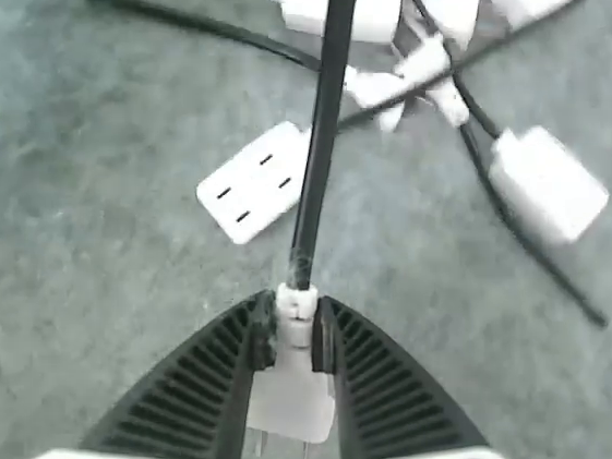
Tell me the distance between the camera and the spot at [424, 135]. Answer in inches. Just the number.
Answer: 9.3
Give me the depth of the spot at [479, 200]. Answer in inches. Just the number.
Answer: 9.4
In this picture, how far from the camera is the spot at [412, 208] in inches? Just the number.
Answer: 9.2
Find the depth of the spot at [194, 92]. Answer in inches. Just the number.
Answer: 8.6
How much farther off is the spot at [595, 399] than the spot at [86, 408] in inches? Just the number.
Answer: 1.4
